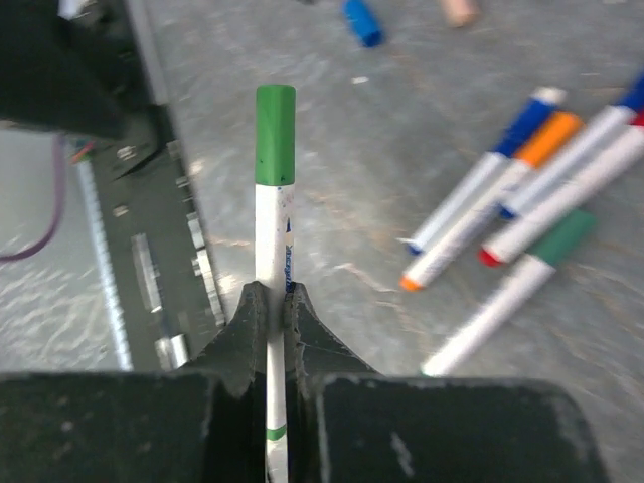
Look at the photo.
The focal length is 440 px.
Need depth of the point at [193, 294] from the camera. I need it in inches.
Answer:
roughly 13.7 inches
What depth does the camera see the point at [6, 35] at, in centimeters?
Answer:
roughly 13.2 centimeters
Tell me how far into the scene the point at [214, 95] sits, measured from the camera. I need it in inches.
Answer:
roughly 13.7 inches
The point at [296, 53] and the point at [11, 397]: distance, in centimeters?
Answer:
roughly 32.0 centimeters
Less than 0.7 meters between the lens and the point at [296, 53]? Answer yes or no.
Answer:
yes
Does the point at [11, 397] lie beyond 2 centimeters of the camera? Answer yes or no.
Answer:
yes
